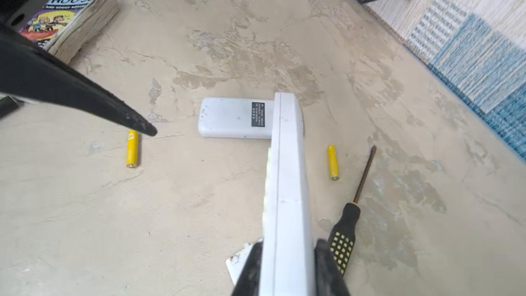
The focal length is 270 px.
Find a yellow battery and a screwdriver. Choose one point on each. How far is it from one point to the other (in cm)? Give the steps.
Yellow battery: at (331, 149), depth ≈ 35.0 cm
Screwdriver: at (341, 239), depth ≈ 27.1 cm
Difference across the image ≈ 7.5 cm
Depth difference = 35.0 − 27.1 = 7.9 cm
Straight-line distance = √(difference across the image² + depth difference²) = √(7.5² + 7.9²) = 10.9 cm
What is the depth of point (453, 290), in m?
0.287
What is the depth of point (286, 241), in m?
0.084
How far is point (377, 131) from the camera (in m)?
0.393
